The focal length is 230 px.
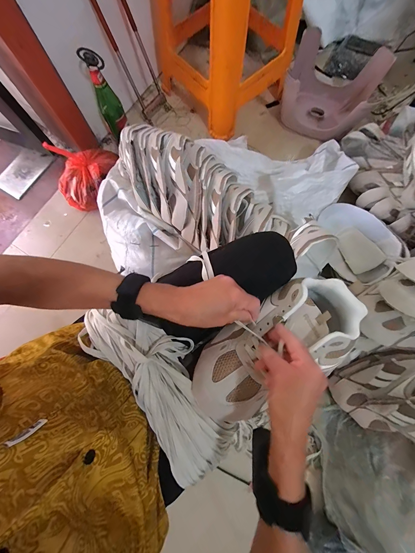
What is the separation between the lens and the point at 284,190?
0.680 metres

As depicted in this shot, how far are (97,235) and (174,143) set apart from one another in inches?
16.30

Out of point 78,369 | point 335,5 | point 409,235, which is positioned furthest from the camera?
point 335,5

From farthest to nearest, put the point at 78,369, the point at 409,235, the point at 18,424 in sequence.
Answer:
the point at 409,235
the point at 78,369
the point at 18,424

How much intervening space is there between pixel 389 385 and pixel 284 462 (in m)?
0.427

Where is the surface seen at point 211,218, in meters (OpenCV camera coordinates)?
(0.010, -0.148, 0.586)

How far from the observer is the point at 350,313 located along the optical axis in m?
0.341

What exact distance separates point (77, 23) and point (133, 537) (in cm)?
117.2

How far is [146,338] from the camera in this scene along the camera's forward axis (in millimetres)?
336

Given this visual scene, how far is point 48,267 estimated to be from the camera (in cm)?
24.5

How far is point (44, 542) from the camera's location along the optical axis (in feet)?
0.591

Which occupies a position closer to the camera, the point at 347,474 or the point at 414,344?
the point at 414,344

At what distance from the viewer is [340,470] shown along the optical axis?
1.910ft

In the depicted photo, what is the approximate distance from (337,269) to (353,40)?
967 millimetres

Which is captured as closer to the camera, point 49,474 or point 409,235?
point 49,474

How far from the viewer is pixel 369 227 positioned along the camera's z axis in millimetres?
655

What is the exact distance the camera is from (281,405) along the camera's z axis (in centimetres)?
24.6

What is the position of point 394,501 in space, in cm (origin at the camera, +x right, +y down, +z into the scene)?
(40.4, 48.6, 50.0)

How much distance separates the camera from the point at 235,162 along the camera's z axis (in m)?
0.686

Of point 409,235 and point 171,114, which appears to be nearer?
point 409,235

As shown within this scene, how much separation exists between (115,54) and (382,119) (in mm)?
1012

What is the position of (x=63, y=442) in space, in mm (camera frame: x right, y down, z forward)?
(-131, 151, 211)

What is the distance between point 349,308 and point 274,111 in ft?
2.839
